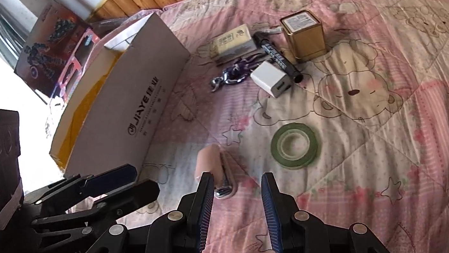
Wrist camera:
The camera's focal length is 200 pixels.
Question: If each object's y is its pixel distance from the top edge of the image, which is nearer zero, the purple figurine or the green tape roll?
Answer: the purple figurine

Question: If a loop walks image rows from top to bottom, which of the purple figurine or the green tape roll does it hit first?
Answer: the purple figurine

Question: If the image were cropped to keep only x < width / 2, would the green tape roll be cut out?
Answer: yes

